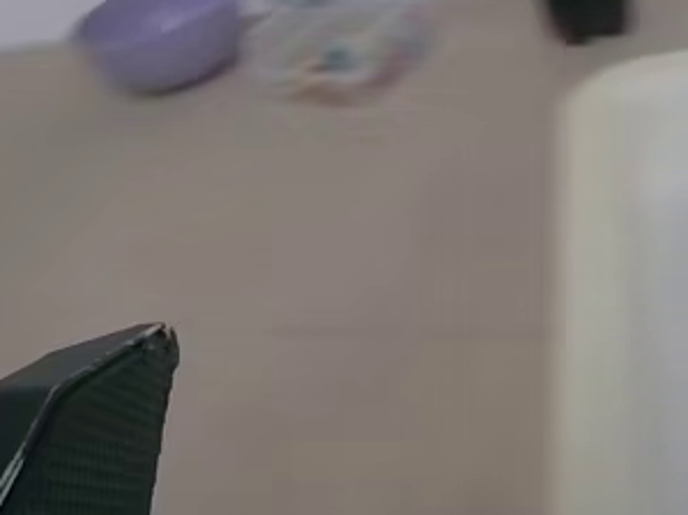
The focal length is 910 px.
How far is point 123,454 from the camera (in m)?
0.09

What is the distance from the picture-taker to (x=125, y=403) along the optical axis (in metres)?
0.09

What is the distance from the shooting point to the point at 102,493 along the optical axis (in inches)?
3.16

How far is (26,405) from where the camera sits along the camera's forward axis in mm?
75

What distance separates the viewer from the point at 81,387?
7.9cm

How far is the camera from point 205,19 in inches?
24.99

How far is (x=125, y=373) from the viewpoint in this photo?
3.47 inches

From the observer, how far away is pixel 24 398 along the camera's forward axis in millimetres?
76

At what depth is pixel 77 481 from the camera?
7.5 centimetres
